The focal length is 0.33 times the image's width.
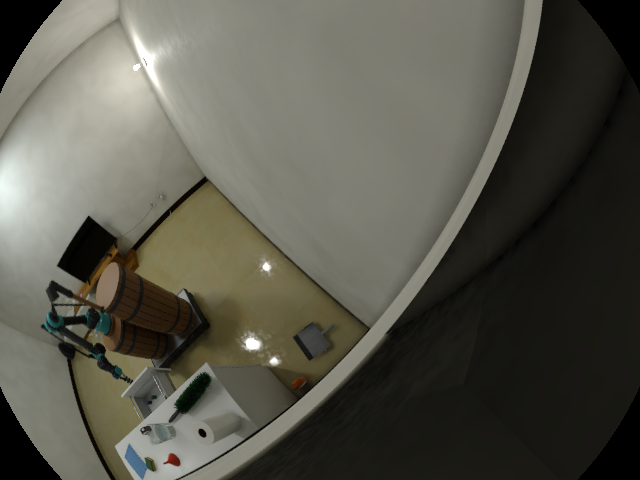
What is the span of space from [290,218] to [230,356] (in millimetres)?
1446

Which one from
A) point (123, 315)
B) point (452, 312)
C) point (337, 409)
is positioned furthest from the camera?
point (123, 315)

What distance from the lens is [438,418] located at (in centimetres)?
11.0

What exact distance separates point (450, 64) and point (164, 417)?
162.7 cm

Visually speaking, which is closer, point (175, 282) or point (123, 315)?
point (123, 315)

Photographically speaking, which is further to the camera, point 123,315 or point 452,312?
point 123,315

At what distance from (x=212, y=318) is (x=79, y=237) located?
212.1 centimetres

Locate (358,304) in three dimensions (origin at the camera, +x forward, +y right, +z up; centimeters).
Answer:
(116.7, 22.1, -37.1)

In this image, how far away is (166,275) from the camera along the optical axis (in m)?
2.078

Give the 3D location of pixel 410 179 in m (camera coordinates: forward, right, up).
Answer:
(0.291, 0.136, 0.091)

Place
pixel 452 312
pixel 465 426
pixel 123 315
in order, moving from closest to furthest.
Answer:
pixel 465 426 < pixel 452 312 < pixel 123 315

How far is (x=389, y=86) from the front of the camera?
0.199m

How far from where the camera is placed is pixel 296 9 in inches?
6.56

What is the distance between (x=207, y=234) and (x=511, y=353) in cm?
265.3

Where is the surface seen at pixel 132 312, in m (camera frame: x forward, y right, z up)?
(0.983, -1.276, -0.493)

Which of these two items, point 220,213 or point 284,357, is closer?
point 284,357

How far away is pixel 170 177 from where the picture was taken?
7.634ft

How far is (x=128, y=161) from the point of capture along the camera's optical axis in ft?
5.638

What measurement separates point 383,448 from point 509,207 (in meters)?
0.302

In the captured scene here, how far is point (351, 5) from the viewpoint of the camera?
131 millimetres

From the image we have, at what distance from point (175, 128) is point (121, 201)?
1196 mm

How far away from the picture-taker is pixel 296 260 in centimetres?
167.1

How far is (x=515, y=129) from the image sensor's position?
123 millimetres
